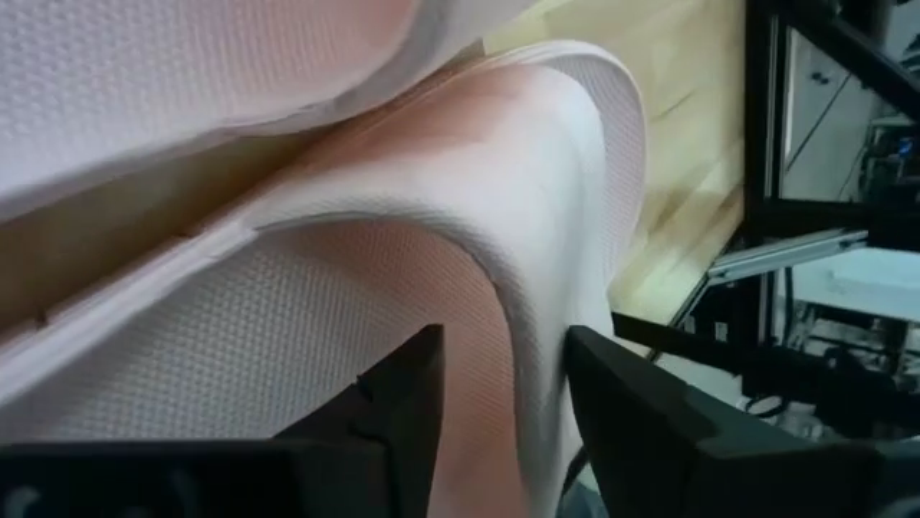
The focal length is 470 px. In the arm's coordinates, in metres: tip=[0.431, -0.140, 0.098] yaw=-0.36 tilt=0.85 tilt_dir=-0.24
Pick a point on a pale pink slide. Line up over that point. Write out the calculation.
Pale pink slide: pixel (449, 217)
Where the gripper would land: (343, 288)
Error right in the picture ≈ -0.020 m (as if seen from straight overhead; perspective puts the point's pixel right of the landing spot)
Error up in the picture ≈ 0.033 m
Picture right, in the arm's axes = (cos(yaw), sin(yaw)) = (cos(-0.36), sin(-0.36)) = (0.936, -0.352)
Picture up, in the arm's axes = (-sin(yaw), cos(yaw)) = (0.352, 0.936)
Move = error right · picture right + error up · picture up = -0.020 · (0.936, -0.352) + 0.033 · (0.352, 0.936) = (-0.007, 0.038) m
New position = tip + move = (0.431, -0.140) + (-0.007, 0.038) = (0.424, -0.102) m
Length of the move = √((-0.007)² + 0.038²) = 0.039 m
Lined up to begin with (within 0.02 m)? 0.039 ≥ 0.02, so no
